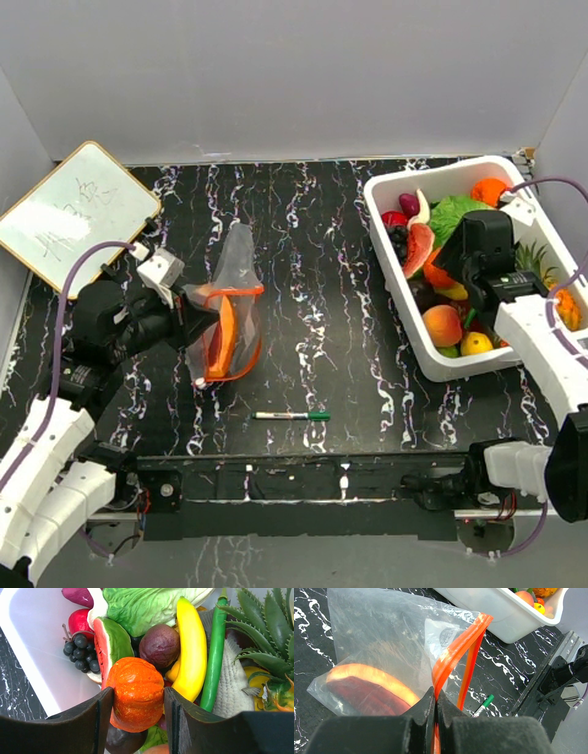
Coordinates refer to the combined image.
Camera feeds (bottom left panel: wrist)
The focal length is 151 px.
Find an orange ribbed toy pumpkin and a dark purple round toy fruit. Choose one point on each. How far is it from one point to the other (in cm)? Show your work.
Orange ribbed toy pumpkin: pixel (135, 675), depth ≈ 13.4 cm
Dark purple round toy fruit: pixel (159, 645), depth ≈ 18.4 cm
Gap in the image plane ≈ 4.4 cm
Depth gap = 18.4 − 13.4 = 5.0 cm
Straight-line distance = √(gap in the image plane² + depth gap²) = √(4.4² + 5.0²) = 6.7 cm
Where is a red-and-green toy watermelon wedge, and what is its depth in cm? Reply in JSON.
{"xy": [111, 639], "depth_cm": 19.5}
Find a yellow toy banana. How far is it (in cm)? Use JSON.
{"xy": [192, 646], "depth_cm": 17.6}
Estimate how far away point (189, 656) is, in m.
0.177
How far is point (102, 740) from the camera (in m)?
0.109
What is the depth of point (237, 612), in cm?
14.3
